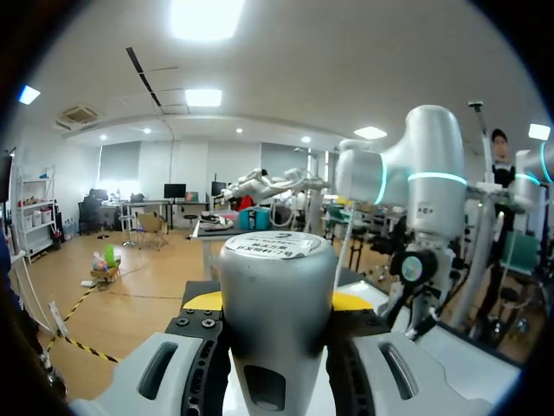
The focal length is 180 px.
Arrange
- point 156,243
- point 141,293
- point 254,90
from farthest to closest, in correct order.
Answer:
point 156,243 > point 254,90 > point 141,293

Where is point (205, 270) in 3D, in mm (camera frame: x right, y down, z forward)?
(-650, 482, 1427)

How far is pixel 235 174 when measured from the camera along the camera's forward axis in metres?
4.893

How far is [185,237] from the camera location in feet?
12.396

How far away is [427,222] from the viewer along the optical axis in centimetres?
17.9

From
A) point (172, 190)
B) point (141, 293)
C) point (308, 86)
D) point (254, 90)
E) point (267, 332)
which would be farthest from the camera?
point (172, 190)

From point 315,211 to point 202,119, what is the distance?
2.923 meters

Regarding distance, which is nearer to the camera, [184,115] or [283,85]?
[283,85]

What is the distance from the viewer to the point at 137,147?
363.8cm

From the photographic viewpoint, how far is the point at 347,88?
2.089 meters

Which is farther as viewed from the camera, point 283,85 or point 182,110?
point 182,110

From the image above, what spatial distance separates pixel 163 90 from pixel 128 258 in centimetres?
271.0

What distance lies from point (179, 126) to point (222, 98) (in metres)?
1.495

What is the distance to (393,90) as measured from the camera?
5.874 ft

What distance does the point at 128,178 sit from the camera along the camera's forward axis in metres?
3.629

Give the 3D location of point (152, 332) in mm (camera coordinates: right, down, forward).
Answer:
(-1044, 955, 977)

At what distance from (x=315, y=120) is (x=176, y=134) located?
3.491 metres

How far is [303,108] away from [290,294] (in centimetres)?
359.7

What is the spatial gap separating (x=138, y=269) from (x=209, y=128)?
3380mm

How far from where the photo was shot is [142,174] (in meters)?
3.829

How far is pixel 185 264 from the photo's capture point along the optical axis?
2.367m

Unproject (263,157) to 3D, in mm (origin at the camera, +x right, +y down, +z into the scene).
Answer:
(-510, -1625, 5019)
